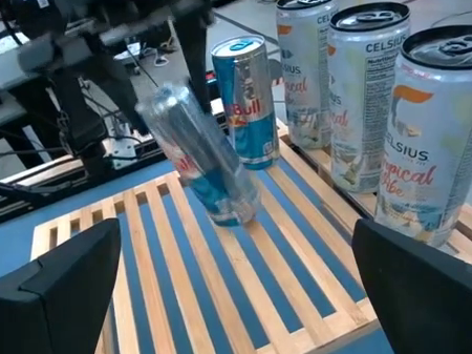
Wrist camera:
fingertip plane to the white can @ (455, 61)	9.2 cm
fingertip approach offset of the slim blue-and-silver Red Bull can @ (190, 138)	15.1 cm
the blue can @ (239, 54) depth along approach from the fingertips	23.0 cm
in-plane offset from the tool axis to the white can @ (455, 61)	right: 12.0 cm / up: 5.1 cm
